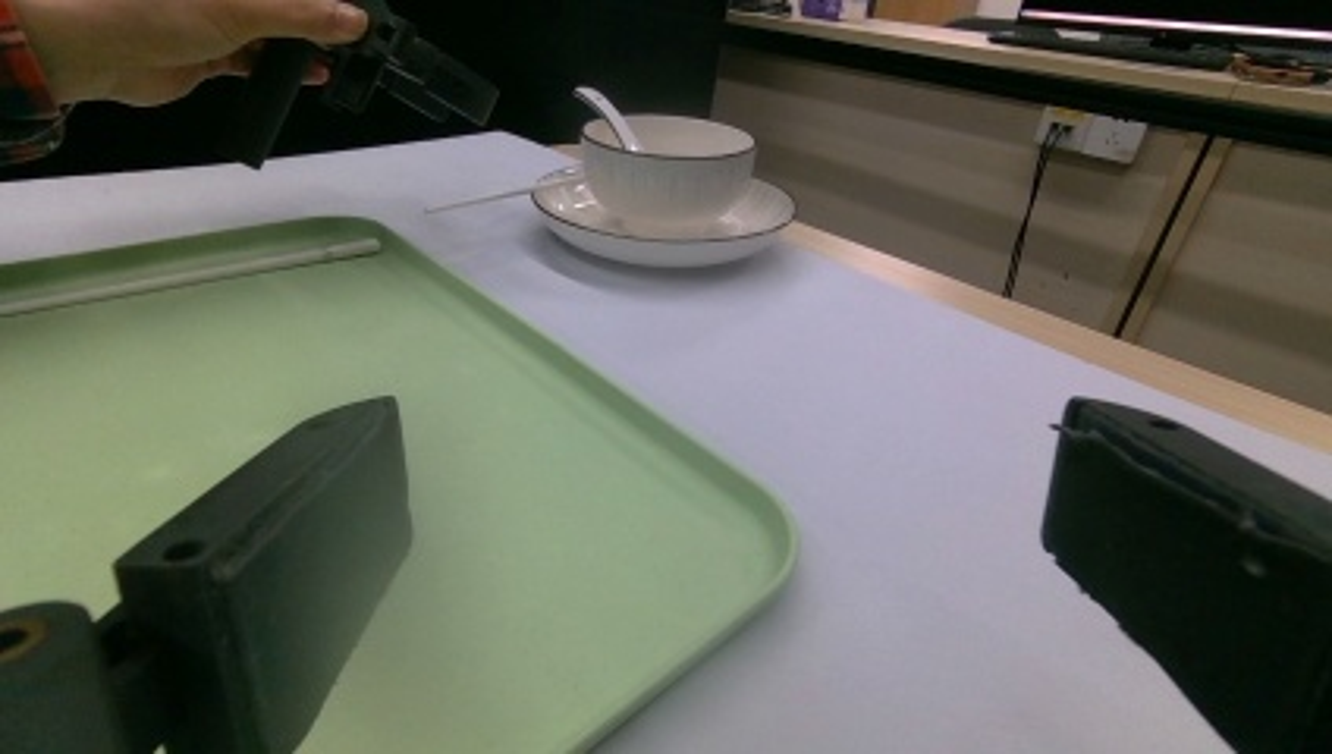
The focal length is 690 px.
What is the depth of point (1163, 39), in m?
1.46
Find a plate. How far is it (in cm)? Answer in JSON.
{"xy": [717, 243], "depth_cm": 40.4}
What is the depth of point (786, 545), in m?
0.22
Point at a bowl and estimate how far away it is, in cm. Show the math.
Position in the image: (673, 183)
Edge pixels: (585, 172), (752, 172)
Span in pixels = 752 − 585 = 167 px
True span ≈ 10.3 cm
Distance from the camera = focal length × true span / span in pixels = 690 × 10.3 / 167 = 42.6 cm
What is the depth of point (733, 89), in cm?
175.5
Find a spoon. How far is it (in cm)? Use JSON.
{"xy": [595, 102], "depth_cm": 46.2}
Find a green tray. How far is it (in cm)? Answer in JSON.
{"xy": [604, 551], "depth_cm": 22.5}
